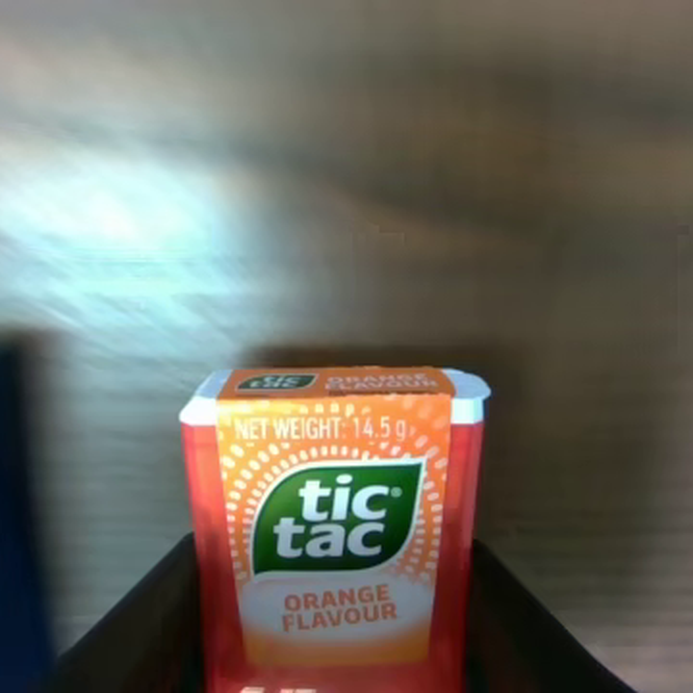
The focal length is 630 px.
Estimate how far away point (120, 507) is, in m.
0.109
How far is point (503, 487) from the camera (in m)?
0.109
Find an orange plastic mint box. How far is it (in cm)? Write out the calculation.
Pixel: (332, 451)
Opposite edges: (195, 530), (472, 530)
Size in pixels = 472 - 195 = 277 px
Physical size ≈ 3.5 cm
Distance = focal length * physical size / size in pixels = 630 * 3.5 / 277 = 8.0 cm
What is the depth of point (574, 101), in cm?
9.7
